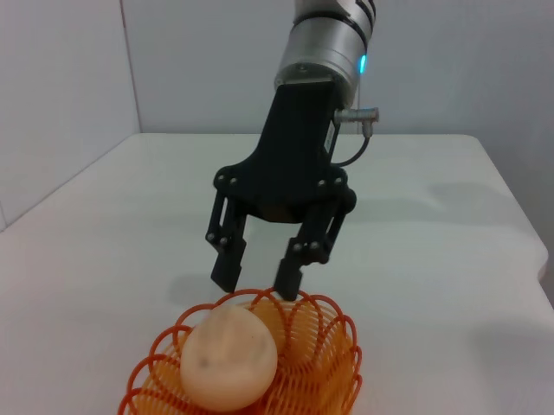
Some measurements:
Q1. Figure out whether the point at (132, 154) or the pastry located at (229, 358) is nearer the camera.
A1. the pastry located at (229, 358)

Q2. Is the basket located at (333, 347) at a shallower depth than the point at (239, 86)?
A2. yes

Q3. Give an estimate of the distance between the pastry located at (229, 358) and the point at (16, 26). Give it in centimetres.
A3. around 49.8 centimeters

